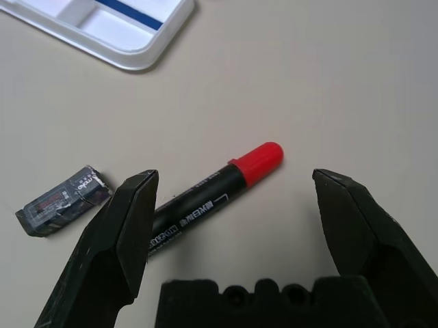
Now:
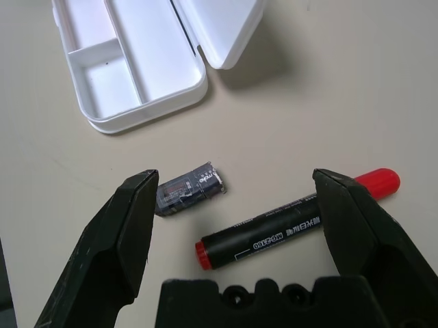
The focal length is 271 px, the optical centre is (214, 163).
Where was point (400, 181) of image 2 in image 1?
[283, 152]
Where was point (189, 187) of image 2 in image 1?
[66, 197]
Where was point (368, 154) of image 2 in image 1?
[253, 132]
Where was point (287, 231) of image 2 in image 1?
[181, 221]
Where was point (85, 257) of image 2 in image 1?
on the gripper
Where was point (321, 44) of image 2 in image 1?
[197, 31]
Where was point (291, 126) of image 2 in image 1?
[177, 115]
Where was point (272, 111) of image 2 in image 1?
[154, 102]
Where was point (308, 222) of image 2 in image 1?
[201, 208]
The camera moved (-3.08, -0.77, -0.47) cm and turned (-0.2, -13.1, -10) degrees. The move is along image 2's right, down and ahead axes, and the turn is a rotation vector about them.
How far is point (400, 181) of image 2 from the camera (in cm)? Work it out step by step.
In image 1: (283, 152)
Lens distortion: small
With the camera's turn undone = (283, 152) rotated by (0.2, 13.1, 10) degrees = (355, 169)
Shift in x = 355 − 400 = -45 px
Pixels from centre = 355 − 214 = 141 px
Depth = (focal length × move right − pixels from centre × move ahead) / shift = (271 × (-3.08) − 141 × (-0.47)) / (-45) = (-834.68 − (-66.27)) / (-45) = -768.41 / (-45) = 17.1 cm
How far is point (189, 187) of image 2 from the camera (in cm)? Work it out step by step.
In image 1: (66, 197)
Lens distortion: small
With the camera's turn undone = (66, 197) rotated by (0.2, 13.1, 10) degrees = (135, 174)
Shift in x = 135 − 189 = -54 px
Pixels from centre = 135 − 214 = -79 px
Depth = (focal length × move right − pixels from centre × move ahead) / shift = (271 × (-3.08) − (-79) × (-0.47)) / (-54) = (-834.68 − 37.13) / (-54) = -871.81 / (-54) = 16.1 cm
